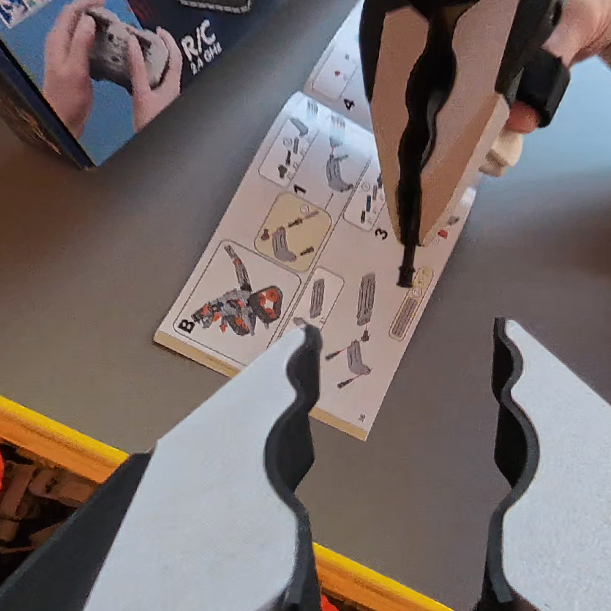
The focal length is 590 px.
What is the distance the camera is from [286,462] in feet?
0.325

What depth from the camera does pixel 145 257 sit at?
344 mm

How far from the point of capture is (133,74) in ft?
1.069

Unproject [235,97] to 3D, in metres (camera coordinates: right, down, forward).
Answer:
(-0.034, -0.120, 0.386)

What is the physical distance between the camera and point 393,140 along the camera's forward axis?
0.256 metres

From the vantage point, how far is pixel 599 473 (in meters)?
0.079

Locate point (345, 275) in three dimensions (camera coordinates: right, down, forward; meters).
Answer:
(0.028, -0.015, 0.347)

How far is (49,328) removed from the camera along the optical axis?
12.84 inches

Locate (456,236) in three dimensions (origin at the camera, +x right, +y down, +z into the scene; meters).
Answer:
(0.096, -0.040, 0.355)

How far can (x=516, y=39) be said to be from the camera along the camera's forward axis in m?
0.230

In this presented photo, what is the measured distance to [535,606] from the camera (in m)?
0.061

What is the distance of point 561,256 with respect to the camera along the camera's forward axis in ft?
1.233
